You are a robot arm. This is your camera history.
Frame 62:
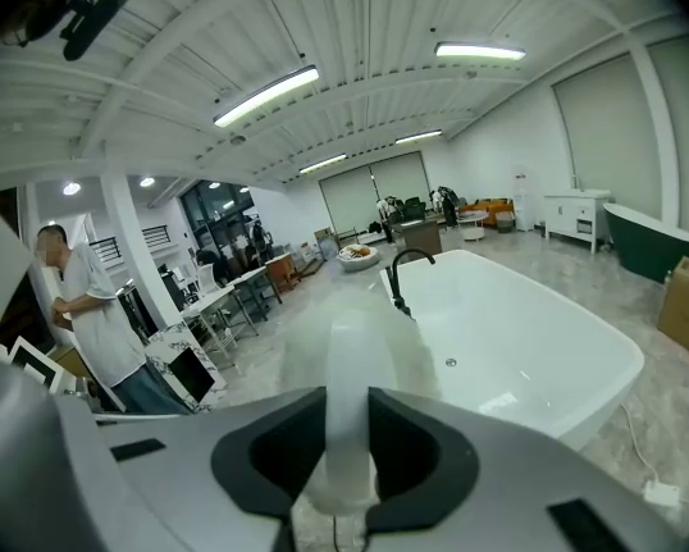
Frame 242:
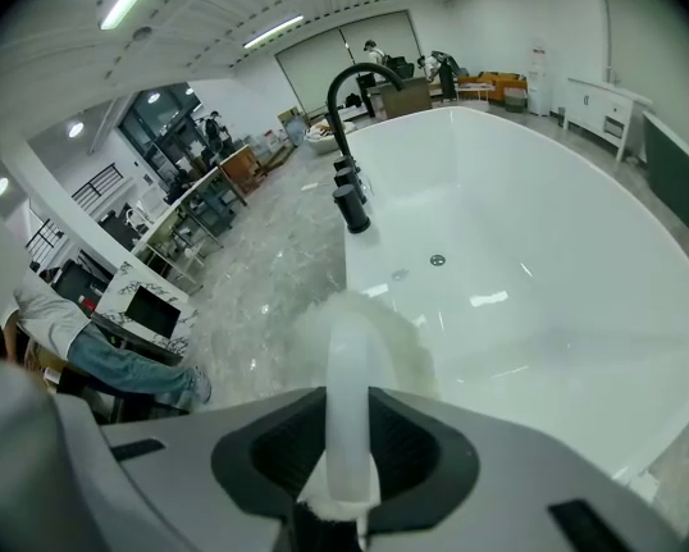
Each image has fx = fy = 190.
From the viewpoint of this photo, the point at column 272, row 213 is 2.2 meters away.
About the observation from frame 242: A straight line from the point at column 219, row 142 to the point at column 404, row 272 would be 5.7 meters long.
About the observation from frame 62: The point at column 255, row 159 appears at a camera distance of 3.5 meters.
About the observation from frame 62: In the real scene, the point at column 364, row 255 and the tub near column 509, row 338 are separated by 3.3 meters, point to point.
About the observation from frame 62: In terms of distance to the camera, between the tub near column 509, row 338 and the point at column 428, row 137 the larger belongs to the point at column 428, row 137.
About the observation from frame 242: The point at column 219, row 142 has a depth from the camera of 3.9 meters.
